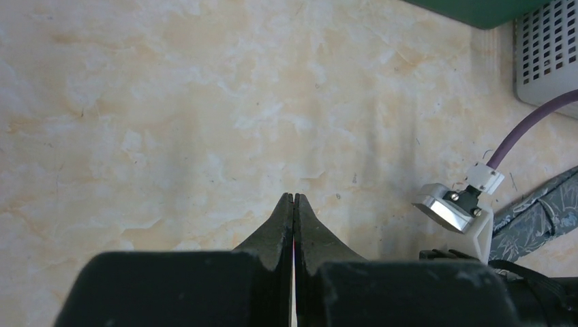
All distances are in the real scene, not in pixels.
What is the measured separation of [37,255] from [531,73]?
1.713ft

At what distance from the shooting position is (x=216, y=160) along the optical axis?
0.251 meters

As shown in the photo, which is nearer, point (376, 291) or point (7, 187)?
point (376, 291)

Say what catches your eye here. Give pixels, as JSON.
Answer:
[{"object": "tie", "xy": [538, 217]}]

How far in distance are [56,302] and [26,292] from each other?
2.0cm

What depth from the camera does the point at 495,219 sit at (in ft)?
1.138

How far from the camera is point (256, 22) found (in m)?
0.276

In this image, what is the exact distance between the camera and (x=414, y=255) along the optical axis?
0.306 meters

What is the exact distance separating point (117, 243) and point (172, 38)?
17.3 cm

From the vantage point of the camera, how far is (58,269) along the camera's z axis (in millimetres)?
207

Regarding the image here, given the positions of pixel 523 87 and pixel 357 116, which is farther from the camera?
pixel 523 87

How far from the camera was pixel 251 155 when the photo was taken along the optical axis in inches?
10.28

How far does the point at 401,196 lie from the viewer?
0.308 m

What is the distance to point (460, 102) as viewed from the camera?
0.351 metres

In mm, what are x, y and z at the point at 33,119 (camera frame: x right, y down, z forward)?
(-190, -32, 212)

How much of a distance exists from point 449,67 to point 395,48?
0.078m

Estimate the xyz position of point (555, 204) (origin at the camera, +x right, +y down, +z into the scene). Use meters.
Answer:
(0.332, 0.051, 0.369)

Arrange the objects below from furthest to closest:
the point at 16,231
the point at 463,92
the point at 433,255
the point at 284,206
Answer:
1. the point at 463,92
2. the point at 433,255
3. the point at 16,231
4. the point at 284,206
